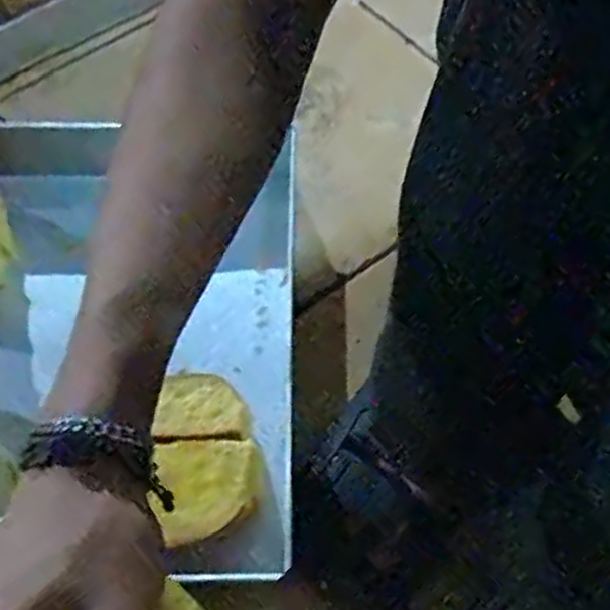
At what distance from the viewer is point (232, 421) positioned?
54.3 cm

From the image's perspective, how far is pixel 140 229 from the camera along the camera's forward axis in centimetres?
32.9

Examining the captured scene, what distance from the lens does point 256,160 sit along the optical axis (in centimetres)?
35.6

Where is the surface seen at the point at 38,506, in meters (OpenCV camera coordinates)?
(-0.097, 0.074, 0.262)

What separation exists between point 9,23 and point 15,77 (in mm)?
50

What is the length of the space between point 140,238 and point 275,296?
33.1 centimetres

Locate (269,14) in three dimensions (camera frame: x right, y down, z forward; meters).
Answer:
(-0.016, -0.123, 0.339)

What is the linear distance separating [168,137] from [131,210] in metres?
0.037

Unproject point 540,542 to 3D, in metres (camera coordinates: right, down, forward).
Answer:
(0.156, 0.158, 0.485)

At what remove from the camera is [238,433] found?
54.2 cm

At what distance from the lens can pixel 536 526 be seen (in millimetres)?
490

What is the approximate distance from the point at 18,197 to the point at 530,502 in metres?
0.531

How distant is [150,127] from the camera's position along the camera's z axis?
33.2 cm

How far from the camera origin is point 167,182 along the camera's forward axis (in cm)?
33.6

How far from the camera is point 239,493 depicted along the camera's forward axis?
0.509 meters

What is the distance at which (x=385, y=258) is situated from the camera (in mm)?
681
